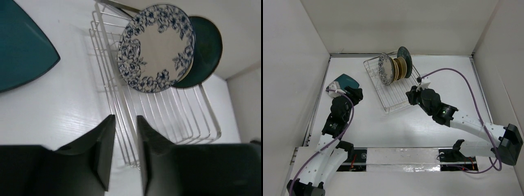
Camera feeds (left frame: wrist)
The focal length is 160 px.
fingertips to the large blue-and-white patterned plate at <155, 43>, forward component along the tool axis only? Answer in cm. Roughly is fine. That'd be 28 centimetres.
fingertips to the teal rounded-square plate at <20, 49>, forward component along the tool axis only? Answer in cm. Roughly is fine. That'd be 20 centimetres.
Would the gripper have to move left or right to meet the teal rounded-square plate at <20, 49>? The answer is left.
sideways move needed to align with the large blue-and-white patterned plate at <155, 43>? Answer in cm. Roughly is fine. About 7 centimetres to the right, I think.
